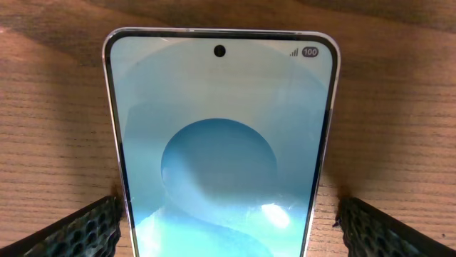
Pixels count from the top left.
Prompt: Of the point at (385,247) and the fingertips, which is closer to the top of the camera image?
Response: The fingertips

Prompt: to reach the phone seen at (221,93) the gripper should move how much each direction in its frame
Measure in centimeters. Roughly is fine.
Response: Left by 0 cm, then up by 5 cm, then forward by 0 cm

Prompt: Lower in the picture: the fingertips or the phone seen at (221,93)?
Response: The fingertips

